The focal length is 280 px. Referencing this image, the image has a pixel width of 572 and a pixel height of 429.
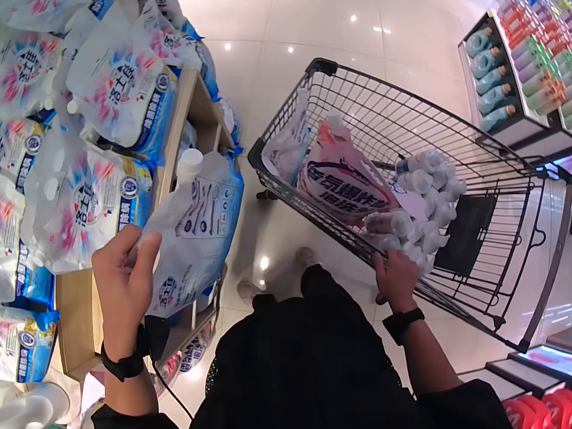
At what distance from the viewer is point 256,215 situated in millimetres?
1382

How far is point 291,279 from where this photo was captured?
4.342ft

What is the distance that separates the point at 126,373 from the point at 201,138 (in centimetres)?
89.4

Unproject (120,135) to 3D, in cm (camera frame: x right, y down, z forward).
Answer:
(-34.0, -16.0, 47.9)

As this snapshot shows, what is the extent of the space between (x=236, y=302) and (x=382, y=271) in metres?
0.973

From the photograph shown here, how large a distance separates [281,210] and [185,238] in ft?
3.381

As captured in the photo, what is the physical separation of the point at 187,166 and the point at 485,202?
84.1 cm

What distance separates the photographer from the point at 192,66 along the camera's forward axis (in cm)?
65.8

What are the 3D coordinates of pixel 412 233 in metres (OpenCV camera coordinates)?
(0.377, 0.058, 0.767)

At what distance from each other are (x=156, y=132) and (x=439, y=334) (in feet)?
5.938

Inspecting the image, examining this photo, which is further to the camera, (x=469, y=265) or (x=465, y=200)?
(x=465, y=200)

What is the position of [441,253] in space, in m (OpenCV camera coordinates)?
(0.501, 0.130, 0.785)

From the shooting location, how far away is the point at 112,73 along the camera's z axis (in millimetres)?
416

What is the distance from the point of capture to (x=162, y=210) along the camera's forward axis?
0.263 m

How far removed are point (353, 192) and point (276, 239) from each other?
76.3 cm

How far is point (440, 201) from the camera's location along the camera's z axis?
0.759 m

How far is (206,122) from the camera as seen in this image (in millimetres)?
958

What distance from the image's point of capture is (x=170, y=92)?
22.51 inches

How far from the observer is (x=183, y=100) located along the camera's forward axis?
623mm
